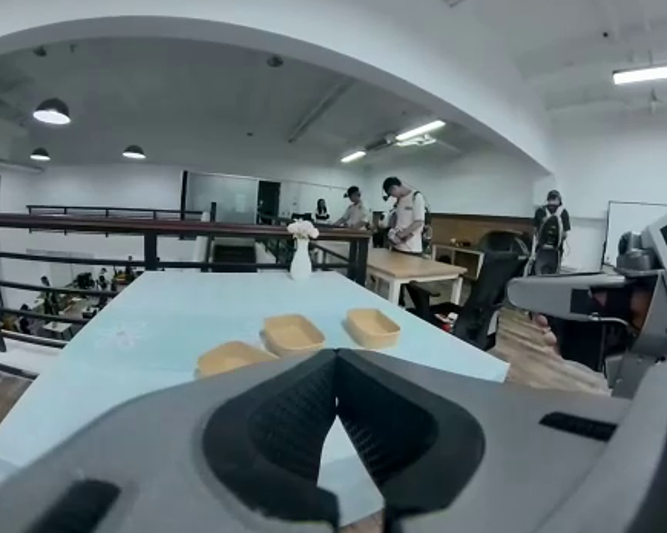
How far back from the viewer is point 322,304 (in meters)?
0.853

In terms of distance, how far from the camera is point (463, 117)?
1.708 m

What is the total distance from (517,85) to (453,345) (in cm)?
358.1

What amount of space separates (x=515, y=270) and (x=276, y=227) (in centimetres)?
144.7

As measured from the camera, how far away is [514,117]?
2019mm

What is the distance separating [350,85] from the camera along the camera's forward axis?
3.141m

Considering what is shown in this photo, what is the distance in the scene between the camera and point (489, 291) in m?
1.235

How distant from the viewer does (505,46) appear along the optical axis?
175.1cm

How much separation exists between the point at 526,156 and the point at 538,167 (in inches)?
24.28

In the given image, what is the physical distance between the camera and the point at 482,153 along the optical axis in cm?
396.3

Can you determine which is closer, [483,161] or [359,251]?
[359,251]

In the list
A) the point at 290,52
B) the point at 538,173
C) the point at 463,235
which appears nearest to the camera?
the point at 290,52

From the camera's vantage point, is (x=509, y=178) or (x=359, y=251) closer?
(x=359, y=251)

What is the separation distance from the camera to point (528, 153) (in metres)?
2.236

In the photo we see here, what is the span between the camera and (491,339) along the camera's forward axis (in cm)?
130.5

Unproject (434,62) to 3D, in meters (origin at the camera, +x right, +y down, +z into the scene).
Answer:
(0.863, -1.687, 1.410)

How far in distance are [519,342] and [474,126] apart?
227.7 cm

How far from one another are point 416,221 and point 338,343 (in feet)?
7.101

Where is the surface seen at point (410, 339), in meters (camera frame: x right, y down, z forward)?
(0.214, 0.208, 0.633)

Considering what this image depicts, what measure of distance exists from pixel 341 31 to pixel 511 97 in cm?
237.2

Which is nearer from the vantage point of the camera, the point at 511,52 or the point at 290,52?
the point at 290,52

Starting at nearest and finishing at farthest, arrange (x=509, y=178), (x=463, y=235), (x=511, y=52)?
(x=511, y=52) → (x=509, y=178) → (x=463, y=235)

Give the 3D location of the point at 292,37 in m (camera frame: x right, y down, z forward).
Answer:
(-0.245, -1.322, 0.959)
